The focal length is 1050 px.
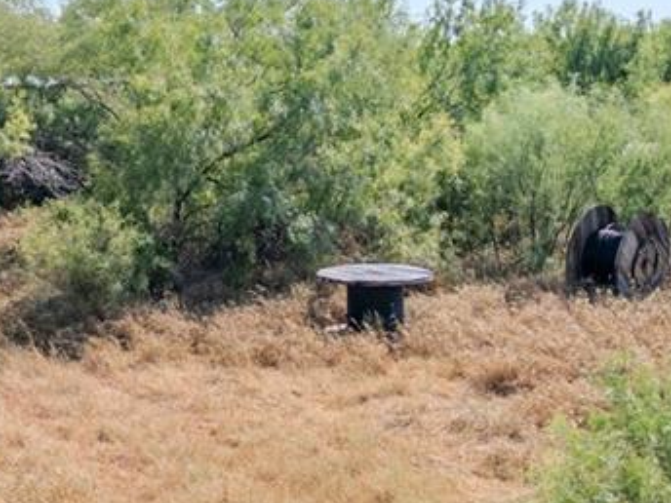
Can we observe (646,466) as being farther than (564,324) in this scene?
No

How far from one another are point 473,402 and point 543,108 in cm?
582

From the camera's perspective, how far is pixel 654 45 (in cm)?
2060

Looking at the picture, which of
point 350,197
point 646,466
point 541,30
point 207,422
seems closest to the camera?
point 646,466

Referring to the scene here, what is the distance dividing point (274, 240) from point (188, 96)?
2.10 m

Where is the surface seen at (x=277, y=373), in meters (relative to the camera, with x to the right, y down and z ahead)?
(-0.52, 1.09, 9.53)

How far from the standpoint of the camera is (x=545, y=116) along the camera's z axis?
1319 cm

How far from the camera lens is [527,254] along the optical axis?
43.4ft

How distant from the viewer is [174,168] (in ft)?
39.4

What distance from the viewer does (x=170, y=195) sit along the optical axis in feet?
39.9

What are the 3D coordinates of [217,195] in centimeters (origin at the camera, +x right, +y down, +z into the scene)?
(-139, -67, 1243)

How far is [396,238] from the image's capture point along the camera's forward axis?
1275 centimetres

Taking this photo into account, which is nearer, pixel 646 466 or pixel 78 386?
pixel 646 466

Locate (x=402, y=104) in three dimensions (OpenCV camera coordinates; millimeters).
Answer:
(907, -1990, 14049)

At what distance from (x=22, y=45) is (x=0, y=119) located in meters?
1.83

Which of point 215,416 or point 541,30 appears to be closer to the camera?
point 215,416

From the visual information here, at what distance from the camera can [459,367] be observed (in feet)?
30.8

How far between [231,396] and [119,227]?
358 centimetres

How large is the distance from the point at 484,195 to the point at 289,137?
278 cm

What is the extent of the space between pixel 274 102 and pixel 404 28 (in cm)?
443

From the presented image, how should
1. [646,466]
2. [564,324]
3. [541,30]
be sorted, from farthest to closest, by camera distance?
[541,30] → [564,324] → [646,466]

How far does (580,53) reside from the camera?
20.9m

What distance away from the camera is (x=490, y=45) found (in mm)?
16810
